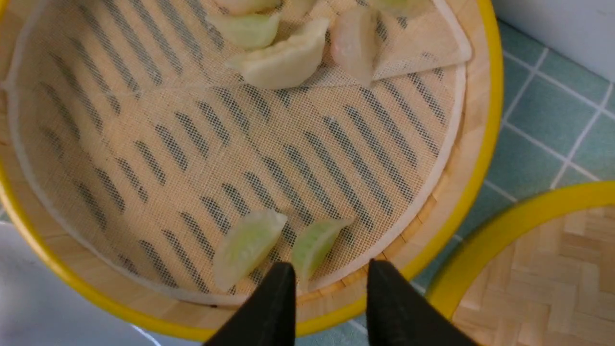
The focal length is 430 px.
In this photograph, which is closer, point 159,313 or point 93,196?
point 159,313

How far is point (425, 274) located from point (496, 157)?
0.09m

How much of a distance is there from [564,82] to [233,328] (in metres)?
0.29

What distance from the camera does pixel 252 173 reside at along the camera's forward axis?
0.823 ft

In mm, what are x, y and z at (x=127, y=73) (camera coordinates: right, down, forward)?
(-109, -62, 253)

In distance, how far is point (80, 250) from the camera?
0.22 meters

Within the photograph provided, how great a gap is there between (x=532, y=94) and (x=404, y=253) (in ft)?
0.48

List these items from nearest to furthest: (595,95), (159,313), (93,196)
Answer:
(159,313)
(93,196)
(595,95)

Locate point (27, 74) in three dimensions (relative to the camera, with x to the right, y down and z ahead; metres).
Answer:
(-0.150, -0.055, 0.226)

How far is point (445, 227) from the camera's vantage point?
215mm

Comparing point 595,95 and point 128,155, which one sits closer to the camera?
point 128,155

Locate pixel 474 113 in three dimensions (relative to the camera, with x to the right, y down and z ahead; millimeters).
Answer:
(84, -36, 234)

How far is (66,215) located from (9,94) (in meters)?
0.07

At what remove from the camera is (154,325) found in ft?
0.66

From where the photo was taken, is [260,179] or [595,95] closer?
[260,179]

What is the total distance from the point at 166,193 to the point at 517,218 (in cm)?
20.6

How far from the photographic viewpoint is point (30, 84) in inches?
8.93

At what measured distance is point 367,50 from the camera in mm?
251

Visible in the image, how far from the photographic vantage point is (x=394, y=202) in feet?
0.81

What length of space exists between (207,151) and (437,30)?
149mm

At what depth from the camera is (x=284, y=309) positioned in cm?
9.2

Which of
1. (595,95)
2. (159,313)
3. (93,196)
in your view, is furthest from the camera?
(595,95)

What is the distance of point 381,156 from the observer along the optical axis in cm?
25.0
